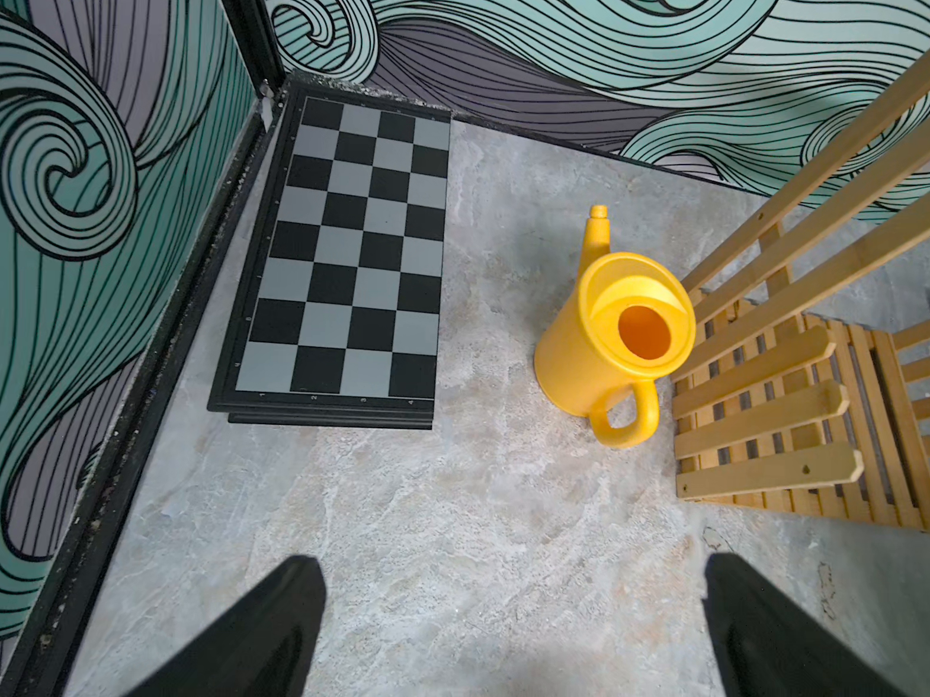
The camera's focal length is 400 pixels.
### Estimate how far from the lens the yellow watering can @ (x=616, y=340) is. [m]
0.280 metres

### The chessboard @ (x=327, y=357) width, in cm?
15.8 centimetres

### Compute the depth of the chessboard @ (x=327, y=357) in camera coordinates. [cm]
31.2 centimetres

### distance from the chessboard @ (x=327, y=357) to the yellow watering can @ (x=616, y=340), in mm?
220 millimetres

